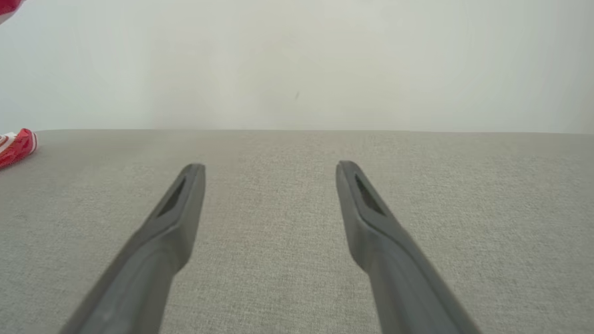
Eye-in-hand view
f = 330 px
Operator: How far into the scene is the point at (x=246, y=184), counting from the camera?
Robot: 35 cm
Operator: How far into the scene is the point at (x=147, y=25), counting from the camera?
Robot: 64 cm
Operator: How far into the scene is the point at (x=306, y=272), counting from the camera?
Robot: 25 cm
